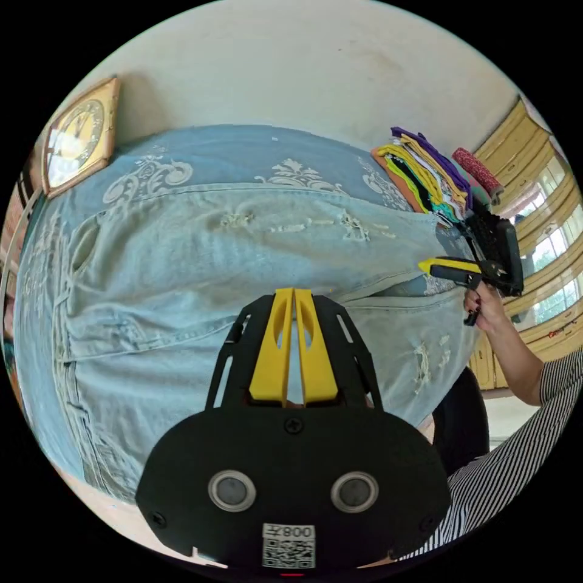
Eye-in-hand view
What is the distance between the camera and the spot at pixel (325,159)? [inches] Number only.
18.4
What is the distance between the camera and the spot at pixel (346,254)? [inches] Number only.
12.4
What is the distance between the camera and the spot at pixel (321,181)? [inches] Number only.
16.0
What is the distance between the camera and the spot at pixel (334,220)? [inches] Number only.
13.7
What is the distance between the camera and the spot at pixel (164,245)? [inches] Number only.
8.5
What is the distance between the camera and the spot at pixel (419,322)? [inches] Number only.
12.6
